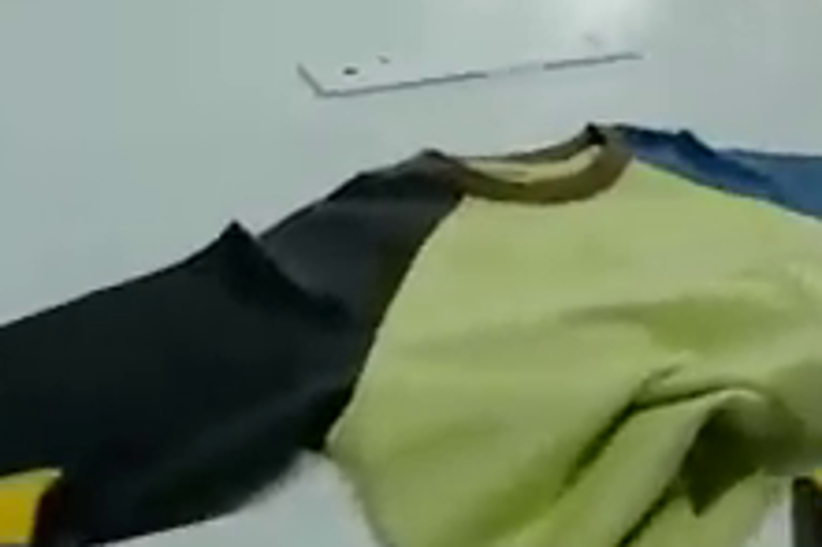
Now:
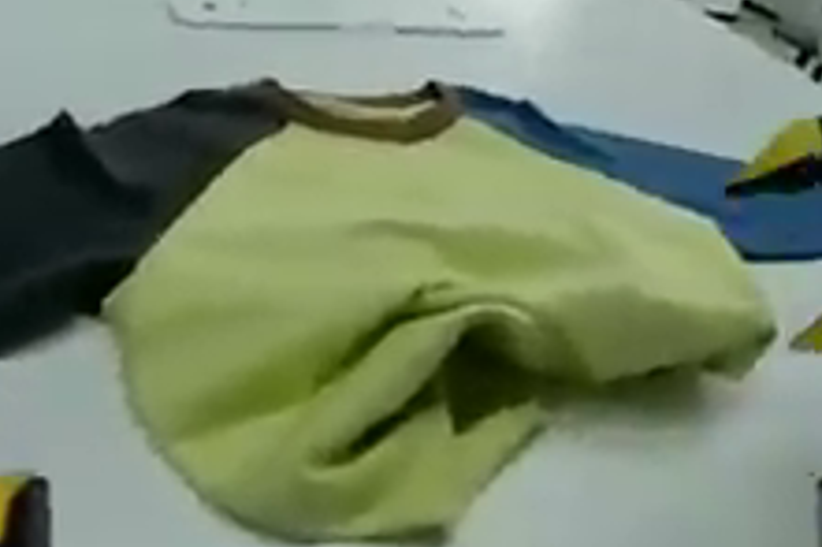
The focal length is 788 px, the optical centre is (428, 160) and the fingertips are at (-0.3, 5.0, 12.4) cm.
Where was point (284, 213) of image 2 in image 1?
[492, 309]
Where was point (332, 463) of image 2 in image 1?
out of view
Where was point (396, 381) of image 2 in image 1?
[645, 485]
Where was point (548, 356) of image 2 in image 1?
[770, 424]
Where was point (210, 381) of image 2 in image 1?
[456, 509]
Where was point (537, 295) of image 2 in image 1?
[761, 371]
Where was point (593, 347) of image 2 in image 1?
[808, 406]
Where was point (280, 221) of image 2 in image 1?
[491, 319]
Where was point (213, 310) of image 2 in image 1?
[444, 430]
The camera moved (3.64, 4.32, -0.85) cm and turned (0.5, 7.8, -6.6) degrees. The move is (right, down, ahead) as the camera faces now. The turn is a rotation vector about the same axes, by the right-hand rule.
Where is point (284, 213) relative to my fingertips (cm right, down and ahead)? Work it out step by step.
Match in image 1: (492, 309)
Lens distortion: small
With the camera's turn undone = (492, 309) rotated by (-0.5, -7.8, 6.6) degrees = (367, 316)
Disparity in y = 316 - 213 = 103 px
Pixels from centre = 316 - 160 = 156 px
Depth = (focal length * move down - pixels from centre * move ahead) / disparity = (788 * 4.32 - 156 * (-0.85)) / 103 = (3404.16 - (-132.6)) / 103 = 3536.76 / 103 = 34.3 cm
Right of the camera = (x - centre x) * depth / focal length = (284 - 428) * 34.3 / 788 = -6.3 cm
Down from the camera = (y - centre y) * depth / focal length = (213 - 160) * 34.3 / 788 = 2.3 cm
Offset = (right, down, depth) - fingertips = (-6.3, 2.3, 34.3) - (-0.3, 5.0, 12.4) = (-6.0, -2.7, 21.9) cm
Between the fingers? no
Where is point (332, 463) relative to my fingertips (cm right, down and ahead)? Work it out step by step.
Match in image 1: out of view, so can't triangulate
Estimated depth ≈ 23.5 cm
Right of the camera ≈ -3.0 cm
Down from the camera ≈ 9.6 cm
Offset = (right, down, depth) - fingertips = (-3.0, 9.6, 23.5) - (-0.3, 5.0, 12.4) = (-2.7, 4.6, 11.1) cm
Between the fingers? no
